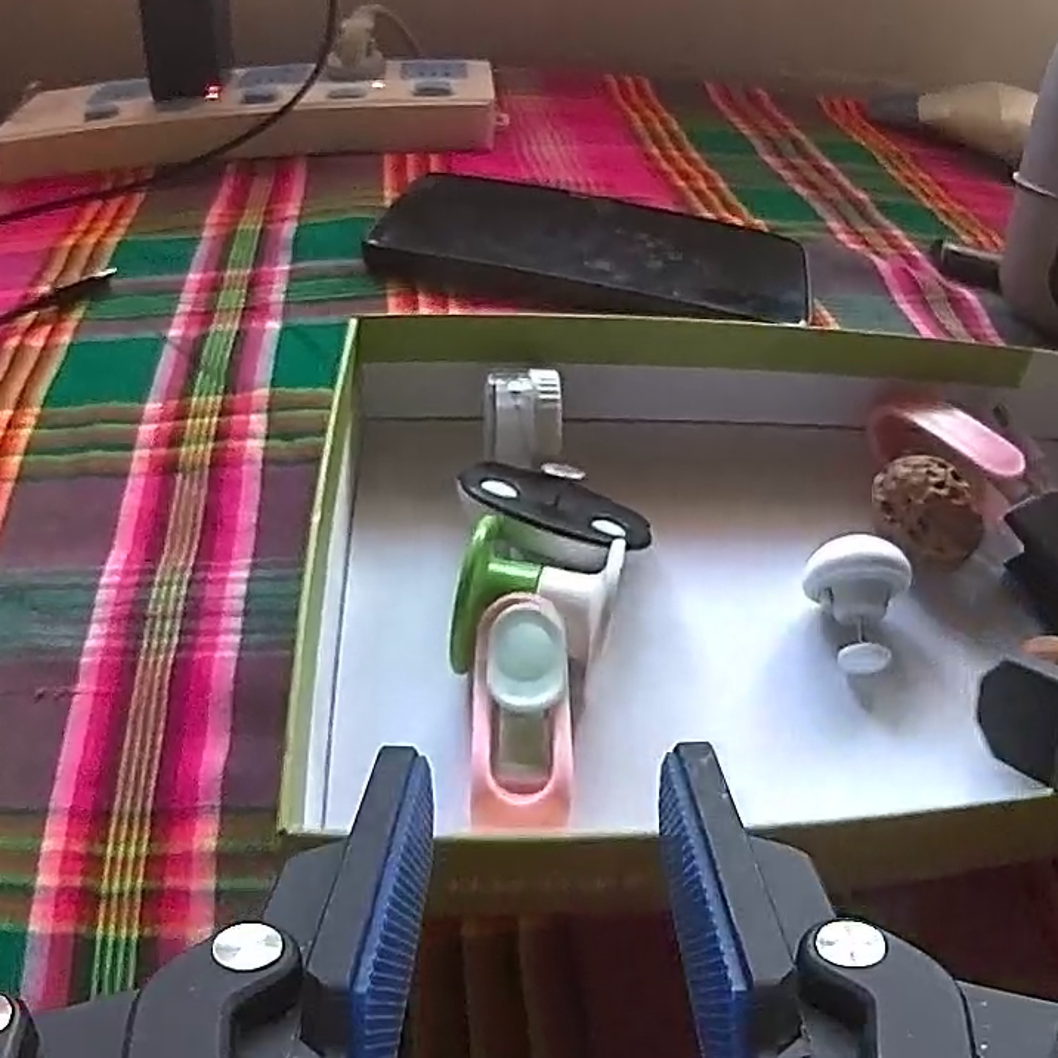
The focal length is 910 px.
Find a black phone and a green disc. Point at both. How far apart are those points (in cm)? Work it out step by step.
Black phone: at (584, 253), depth ≈ 31.8 cm
Green disc: at (480, 593), depth ≈ 18.0 cm
Offset across the image ≈ 11.7 cm
Depth offset = 31.8 - 18.0 = 13.8 cm
Total distance = √(offset across the image² + depth offset²) = √(11.7² + 13.8²) = 18.1 cm
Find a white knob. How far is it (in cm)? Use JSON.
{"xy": [853, 588], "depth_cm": 20.3}
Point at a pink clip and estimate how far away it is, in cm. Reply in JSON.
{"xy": [525, 717], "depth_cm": 16.4}
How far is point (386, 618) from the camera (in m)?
0.208
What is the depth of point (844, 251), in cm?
36.1
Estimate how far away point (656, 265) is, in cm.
31.7
